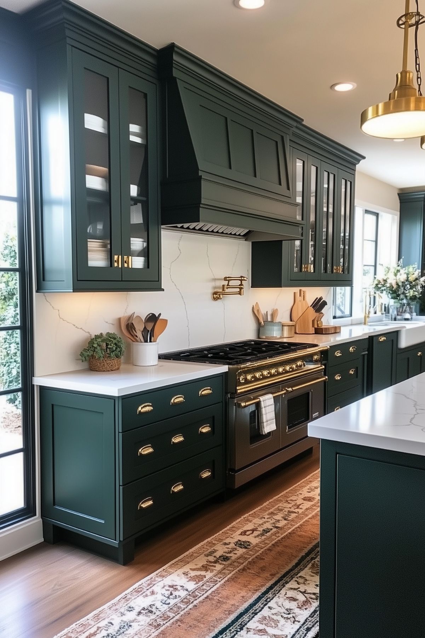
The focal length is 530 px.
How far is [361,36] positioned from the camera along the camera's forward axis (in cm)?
284

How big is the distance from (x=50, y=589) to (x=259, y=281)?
2.88 meters

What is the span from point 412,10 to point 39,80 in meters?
1.89

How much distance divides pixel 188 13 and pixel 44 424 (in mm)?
2220

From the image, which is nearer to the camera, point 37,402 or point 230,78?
point 37,402

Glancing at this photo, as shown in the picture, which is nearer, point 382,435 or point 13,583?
point 382,435

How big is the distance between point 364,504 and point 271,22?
7.58 ft

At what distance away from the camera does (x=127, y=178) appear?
9.67 feet

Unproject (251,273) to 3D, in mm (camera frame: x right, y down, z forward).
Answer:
(341, -393, 4598)

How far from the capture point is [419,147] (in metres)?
5.09

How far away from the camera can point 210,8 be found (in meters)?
2.55

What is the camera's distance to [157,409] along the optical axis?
2.74m

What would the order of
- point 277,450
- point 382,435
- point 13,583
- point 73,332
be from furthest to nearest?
point 277,450
point 73,332
point 13,583
point 382,435

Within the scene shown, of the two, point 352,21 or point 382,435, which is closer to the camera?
point 382,435

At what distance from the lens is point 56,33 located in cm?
261

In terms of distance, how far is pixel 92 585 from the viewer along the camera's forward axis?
243cm

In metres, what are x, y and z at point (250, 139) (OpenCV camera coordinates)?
(0.26, -1.26, 3.72)

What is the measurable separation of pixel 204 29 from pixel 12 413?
224 centimetres

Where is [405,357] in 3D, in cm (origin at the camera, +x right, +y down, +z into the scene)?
(223, 44, 612)

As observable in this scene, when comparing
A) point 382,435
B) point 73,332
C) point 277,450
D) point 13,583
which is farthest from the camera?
point 277,450

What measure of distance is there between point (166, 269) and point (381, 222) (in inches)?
180

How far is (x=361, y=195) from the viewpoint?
6.34m

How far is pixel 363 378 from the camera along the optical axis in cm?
523
